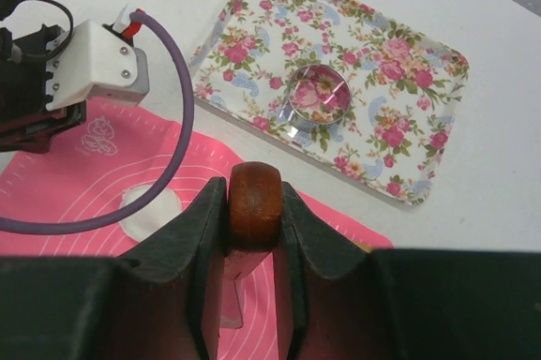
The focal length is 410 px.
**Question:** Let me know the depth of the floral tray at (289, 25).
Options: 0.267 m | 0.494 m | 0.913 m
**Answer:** 0.494 m

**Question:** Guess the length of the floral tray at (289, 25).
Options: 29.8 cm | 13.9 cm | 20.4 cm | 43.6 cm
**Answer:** 29.8 cm

